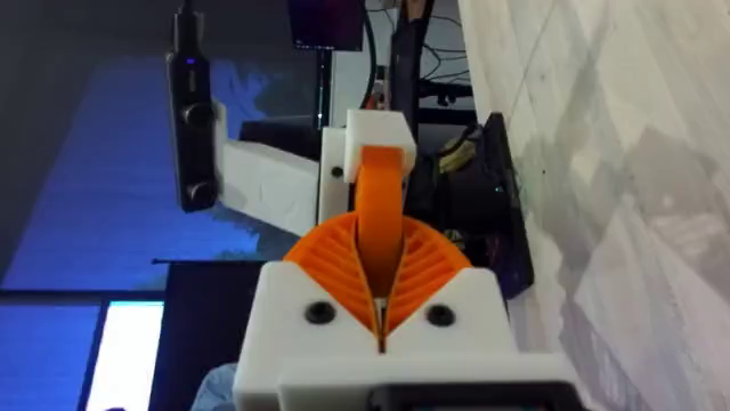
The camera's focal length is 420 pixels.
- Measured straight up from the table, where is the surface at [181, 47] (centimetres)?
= 29.9
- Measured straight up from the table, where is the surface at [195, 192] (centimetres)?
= 29.9
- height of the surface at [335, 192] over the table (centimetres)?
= 18.8
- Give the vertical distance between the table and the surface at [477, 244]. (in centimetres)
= 2.0
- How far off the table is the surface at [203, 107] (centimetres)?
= 28.6
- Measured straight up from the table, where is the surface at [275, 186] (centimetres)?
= 23.2
